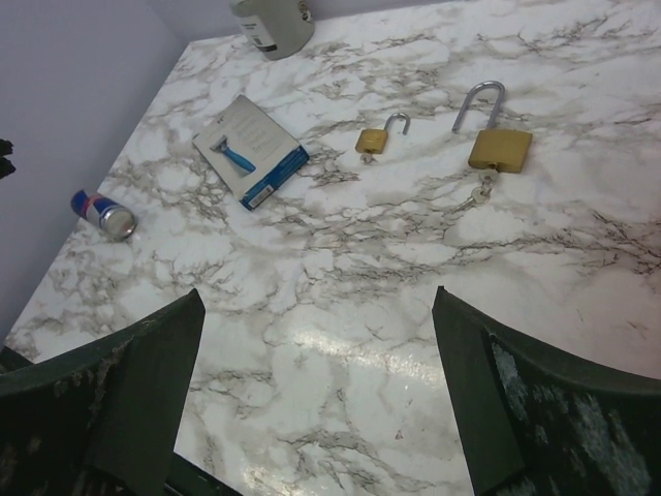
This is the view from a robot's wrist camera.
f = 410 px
| farther of pixel (606, 80) and pixel (334, 21) | Pixel (334, 21) |
| front-most of pixel (234, 353), pixel (156, 247) | Pixel (234, 353) |
| more remote of pixel (261, 166) and pixel (325, 71) | Pixel (325, 71) |
| pixel (525, 194) distance from viewpoint | 16.5 inches |
